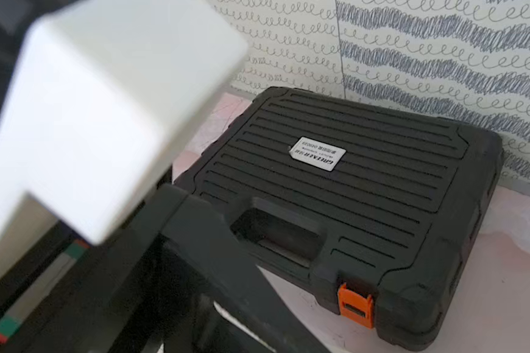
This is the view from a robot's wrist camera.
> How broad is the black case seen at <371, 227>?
35.8 cm
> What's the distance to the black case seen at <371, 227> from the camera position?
44.6 cm
